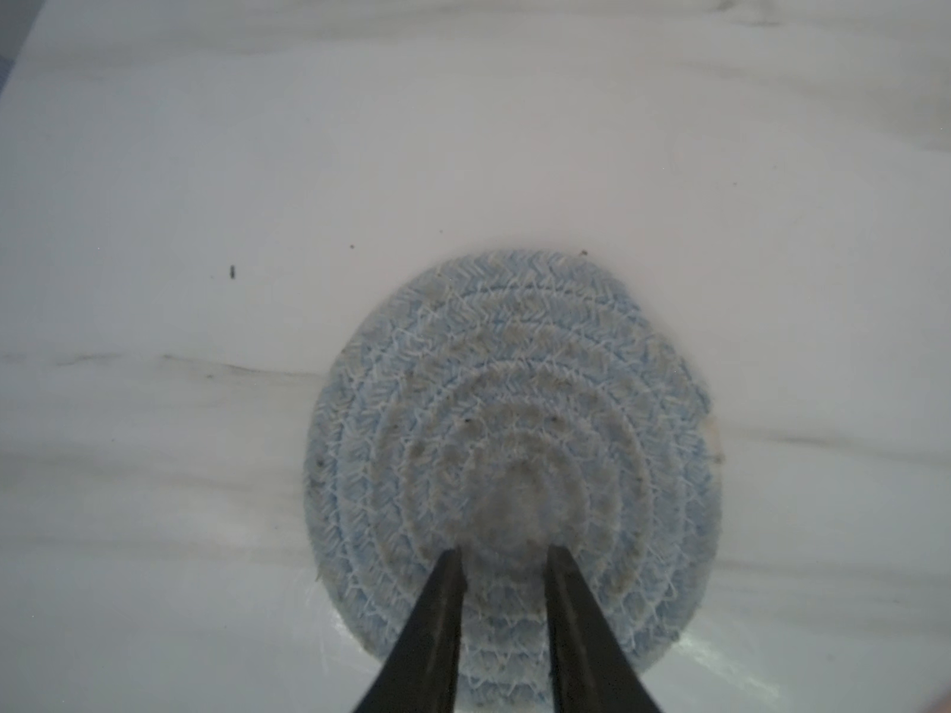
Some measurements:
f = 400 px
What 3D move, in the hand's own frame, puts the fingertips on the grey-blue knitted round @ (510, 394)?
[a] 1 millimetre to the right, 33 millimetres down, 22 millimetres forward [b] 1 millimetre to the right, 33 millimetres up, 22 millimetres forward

[b] 1 millimetre to the right, 33 millimetres up, 22 millimetres forward

